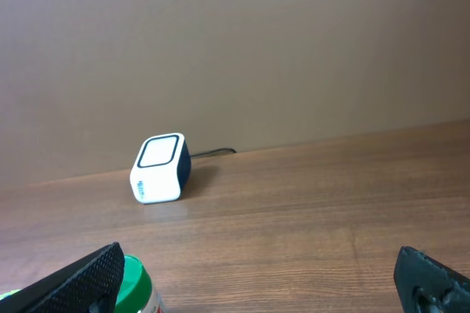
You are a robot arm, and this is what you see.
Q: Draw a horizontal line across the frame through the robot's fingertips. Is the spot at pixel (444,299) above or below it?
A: below
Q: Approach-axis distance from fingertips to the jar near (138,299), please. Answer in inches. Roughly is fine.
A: approximately 3 inches
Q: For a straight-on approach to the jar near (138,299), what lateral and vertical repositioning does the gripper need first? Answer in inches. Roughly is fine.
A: left: 4 inches, down: 5 inches
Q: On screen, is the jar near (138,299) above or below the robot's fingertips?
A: below
